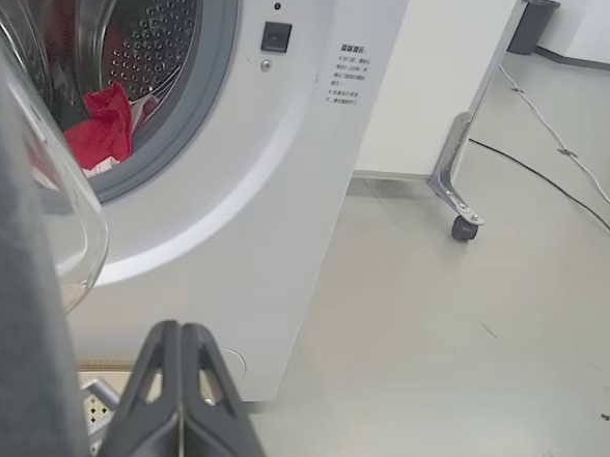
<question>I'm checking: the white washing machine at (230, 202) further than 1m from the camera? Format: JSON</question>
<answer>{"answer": false}</answer>
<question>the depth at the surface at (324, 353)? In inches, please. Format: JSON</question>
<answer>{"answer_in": 32.8}</answer>
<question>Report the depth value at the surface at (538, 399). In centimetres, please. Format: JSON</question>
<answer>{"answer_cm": 88.0}</answer>
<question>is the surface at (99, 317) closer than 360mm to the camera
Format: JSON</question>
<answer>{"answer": false}</answer>
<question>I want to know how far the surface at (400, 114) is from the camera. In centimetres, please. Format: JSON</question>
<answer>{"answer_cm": 124.0}</answer>
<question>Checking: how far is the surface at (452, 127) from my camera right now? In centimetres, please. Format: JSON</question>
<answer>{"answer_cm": 130.8}</answer>
